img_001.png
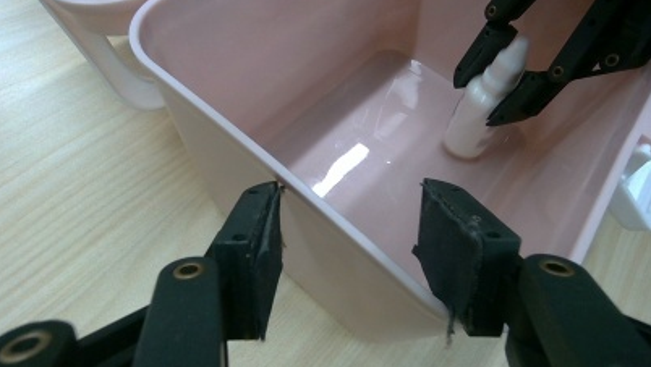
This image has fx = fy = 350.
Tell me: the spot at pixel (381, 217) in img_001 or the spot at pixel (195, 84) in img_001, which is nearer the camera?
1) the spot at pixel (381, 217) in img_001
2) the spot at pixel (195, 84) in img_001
2
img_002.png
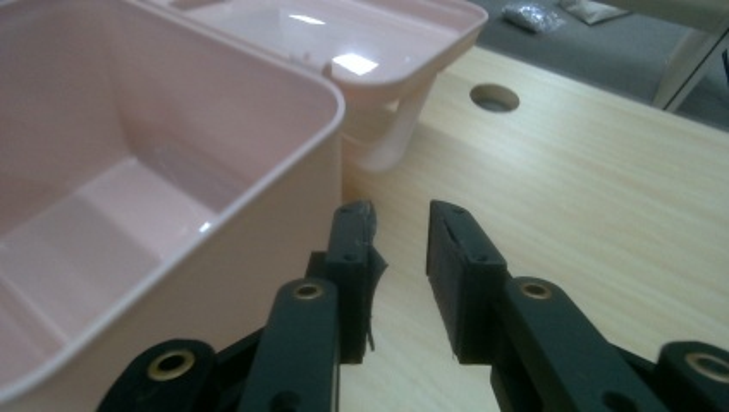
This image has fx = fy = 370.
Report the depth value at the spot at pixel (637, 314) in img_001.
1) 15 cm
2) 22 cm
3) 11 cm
2
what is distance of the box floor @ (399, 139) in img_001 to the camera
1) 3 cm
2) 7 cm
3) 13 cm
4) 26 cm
4
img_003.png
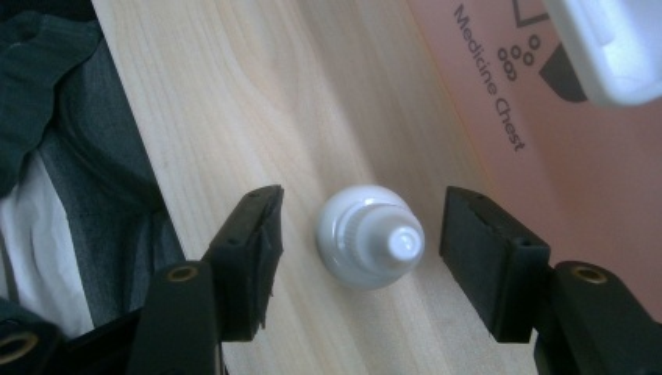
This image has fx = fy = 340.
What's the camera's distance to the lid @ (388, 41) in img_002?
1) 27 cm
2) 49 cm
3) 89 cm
1
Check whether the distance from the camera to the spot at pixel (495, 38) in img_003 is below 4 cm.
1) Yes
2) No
2
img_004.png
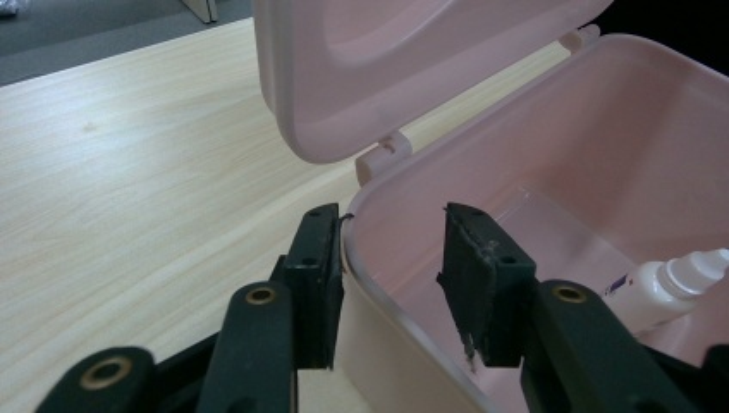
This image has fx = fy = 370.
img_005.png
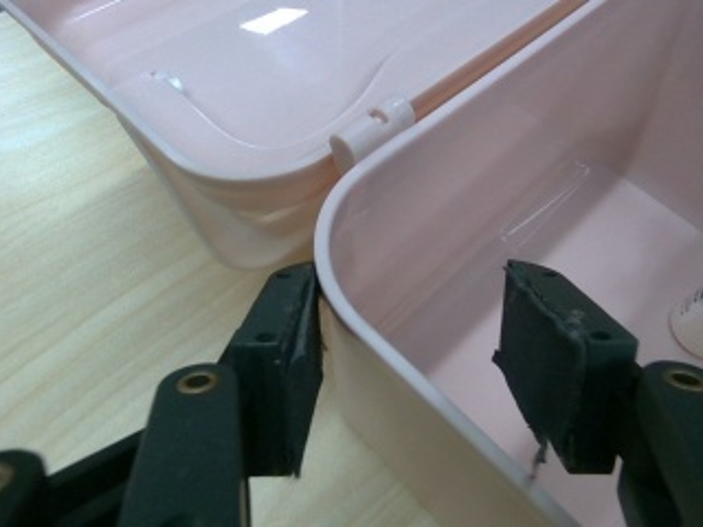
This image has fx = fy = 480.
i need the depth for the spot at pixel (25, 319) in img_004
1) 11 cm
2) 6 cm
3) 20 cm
3
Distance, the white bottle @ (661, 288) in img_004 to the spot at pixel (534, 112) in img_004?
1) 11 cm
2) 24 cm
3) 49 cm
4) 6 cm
1
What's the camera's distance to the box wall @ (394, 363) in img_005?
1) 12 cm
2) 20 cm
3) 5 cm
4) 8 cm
4
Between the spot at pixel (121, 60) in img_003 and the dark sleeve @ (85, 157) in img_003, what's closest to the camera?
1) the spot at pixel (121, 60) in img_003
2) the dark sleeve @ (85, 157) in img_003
1
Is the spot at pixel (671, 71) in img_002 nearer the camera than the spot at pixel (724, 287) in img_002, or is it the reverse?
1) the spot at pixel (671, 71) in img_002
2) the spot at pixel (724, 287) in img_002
2
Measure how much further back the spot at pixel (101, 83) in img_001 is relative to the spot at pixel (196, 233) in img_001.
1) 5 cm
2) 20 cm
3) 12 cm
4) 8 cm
1
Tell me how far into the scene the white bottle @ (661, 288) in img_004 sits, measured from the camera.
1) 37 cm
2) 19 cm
2
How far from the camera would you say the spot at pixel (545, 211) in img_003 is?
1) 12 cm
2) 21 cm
1
